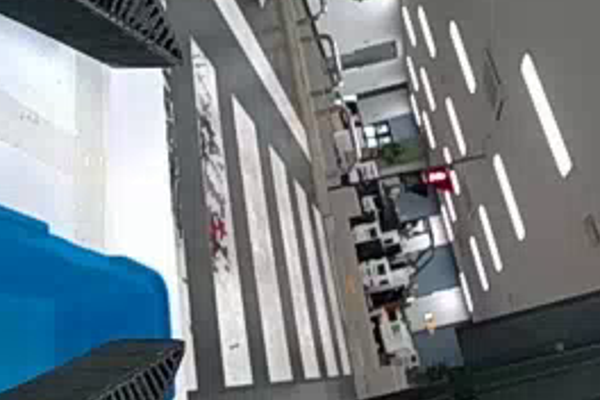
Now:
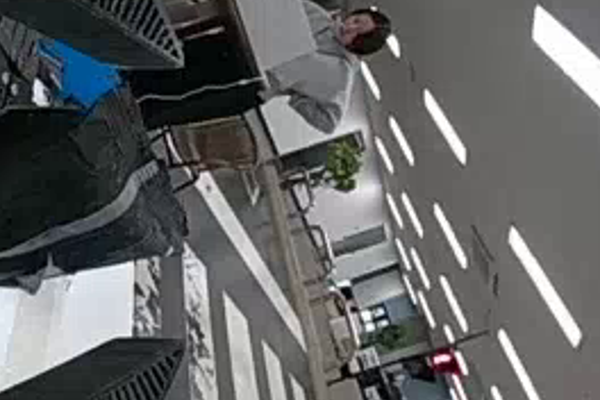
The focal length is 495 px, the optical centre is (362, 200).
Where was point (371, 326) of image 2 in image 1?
[373, 141]
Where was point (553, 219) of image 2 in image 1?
[569, 49]
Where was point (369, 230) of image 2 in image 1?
[380, 45]
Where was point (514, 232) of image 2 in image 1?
[528, 61]
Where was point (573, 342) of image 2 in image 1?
[563, 172]
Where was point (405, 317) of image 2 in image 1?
[407, 135]
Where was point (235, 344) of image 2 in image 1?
[243, 146]
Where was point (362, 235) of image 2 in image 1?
[372, 49]
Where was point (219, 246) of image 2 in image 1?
[228, 49]
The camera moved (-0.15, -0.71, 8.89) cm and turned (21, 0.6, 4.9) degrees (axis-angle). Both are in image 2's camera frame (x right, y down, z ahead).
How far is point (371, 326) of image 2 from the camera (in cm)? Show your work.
Same point in image 1: (373, 141)
Lens distortion: small
With the camera's turn undone = (373, 141) rotated by (-21, -0.6, -4.9) degrees = (371, 325)
Shift in y = 325 - 326 = -1 px, too small to triangulate
Depth ≈ 812.7 cm
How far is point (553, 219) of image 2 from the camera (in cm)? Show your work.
Same point in image 1: (569, 49)
Lens distortion: small
With the camera's turn undone = (569, 49) rotated by (-21, -0.6, -4.9) degrees = (548, 219)
Shift in x = 548 - 553 = -5 px, too small to triangulate
Depth ≈ 401.4 cm
